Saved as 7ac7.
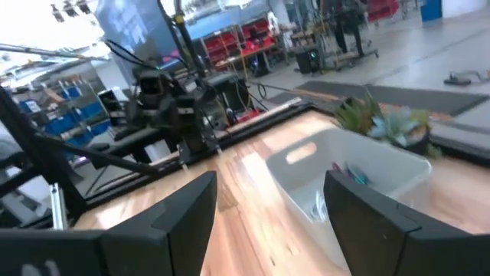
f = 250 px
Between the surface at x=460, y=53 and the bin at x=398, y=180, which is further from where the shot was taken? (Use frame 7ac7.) the surface at x=460, y=53
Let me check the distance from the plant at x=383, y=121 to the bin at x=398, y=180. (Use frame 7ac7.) 0.3 ft
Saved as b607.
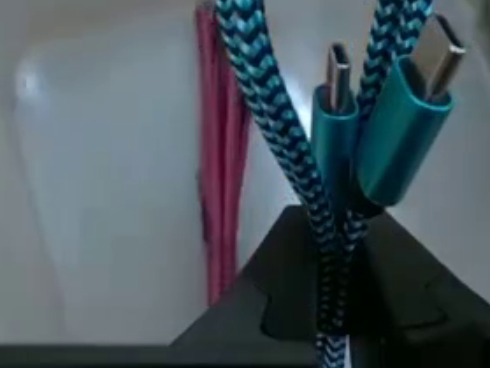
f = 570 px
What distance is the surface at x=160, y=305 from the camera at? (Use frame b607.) 0.6 ft
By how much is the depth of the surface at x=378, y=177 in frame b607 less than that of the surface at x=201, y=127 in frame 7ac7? 2.0 ft
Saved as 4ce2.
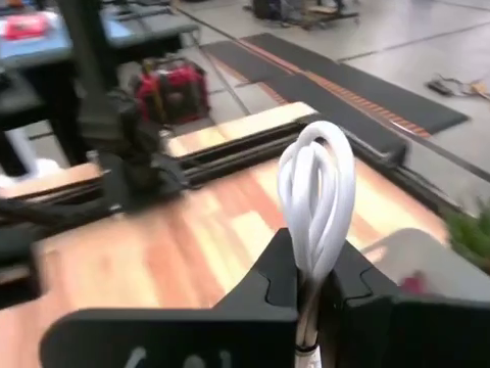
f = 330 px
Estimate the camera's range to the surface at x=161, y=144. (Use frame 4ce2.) 1.7 ft
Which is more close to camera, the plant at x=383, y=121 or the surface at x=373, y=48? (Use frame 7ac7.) the plant at x=383, y=121
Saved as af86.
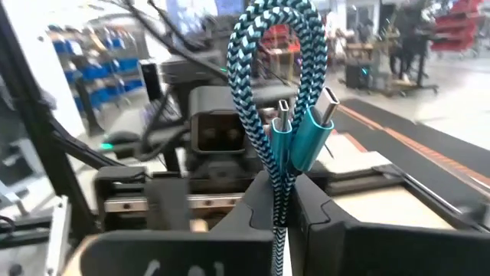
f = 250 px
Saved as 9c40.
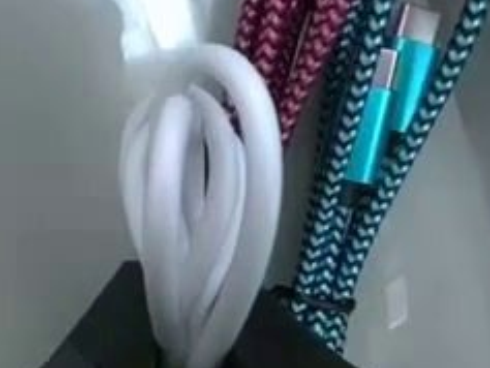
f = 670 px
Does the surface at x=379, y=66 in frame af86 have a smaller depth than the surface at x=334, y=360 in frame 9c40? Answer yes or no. no
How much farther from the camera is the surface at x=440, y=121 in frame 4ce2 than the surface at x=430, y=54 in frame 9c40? 7.3 ft
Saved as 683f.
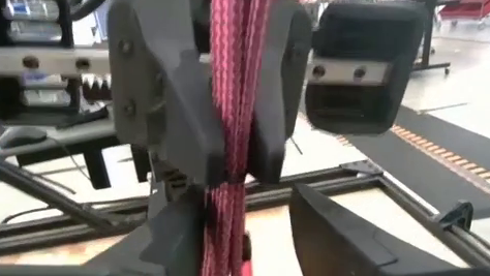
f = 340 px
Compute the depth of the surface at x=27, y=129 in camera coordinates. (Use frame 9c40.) 0.4 ft
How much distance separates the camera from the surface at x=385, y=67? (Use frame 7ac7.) 12.5 ft
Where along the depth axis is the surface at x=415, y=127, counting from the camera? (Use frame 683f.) 9.9 ft
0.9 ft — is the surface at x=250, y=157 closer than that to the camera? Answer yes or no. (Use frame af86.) yes
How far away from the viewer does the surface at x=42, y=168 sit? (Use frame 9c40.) 0.4 ft
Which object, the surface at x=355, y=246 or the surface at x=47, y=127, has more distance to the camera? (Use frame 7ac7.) the surface at x=47, y=127
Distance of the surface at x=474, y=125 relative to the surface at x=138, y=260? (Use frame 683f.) 11.5 ft
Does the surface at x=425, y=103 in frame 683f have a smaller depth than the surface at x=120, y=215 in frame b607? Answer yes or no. no
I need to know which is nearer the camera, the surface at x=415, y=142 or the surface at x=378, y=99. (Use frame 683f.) the surface at x=378, y=99
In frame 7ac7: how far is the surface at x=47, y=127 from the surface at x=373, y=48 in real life 21.2 ft
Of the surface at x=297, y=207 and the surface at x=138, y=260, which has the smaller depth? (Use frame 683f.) the surface at x=138, y=260
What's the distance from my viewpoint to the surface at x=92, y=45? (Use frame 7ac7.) 15.4 ft
